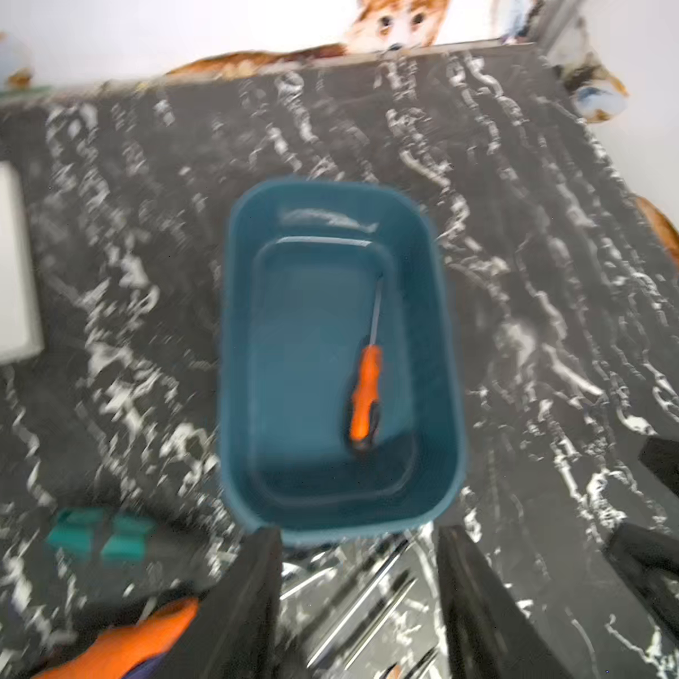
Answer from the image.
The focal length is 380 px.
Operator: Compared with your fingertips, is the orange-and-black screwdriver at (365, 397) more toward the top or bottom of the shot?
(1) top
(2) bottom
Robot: 1
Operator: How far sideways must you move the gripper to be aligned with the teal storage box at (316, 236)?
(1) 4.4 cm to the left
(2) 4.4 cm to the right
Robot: 1
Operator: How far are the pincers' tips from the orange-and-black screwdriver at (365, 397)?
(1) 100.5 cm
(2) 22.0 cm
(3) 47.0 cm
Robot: 2
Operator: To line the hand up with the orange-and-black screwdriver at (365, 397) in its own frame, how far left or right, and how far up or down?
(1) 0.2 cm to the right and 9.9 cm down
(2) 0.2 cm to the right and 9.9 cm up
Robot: 1
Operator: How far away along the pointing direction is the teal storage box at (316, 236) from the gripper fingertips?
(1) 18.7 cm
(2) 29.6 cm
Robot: 2
